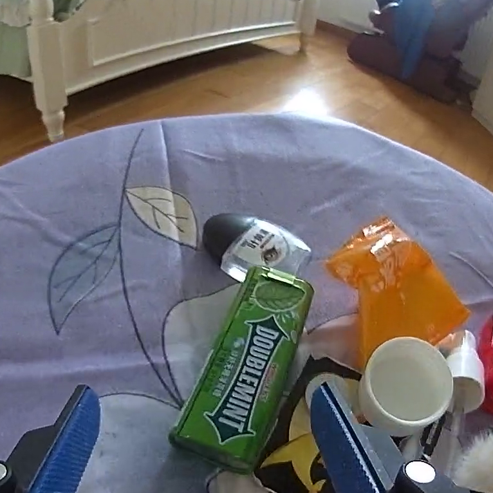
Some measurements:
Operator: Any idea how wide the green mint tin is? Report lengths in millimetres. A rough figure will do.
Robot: Maybe 31 millimetres.
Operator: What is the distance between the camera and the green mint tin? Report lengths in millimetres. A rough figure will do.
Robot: It's 141 millimetres away.
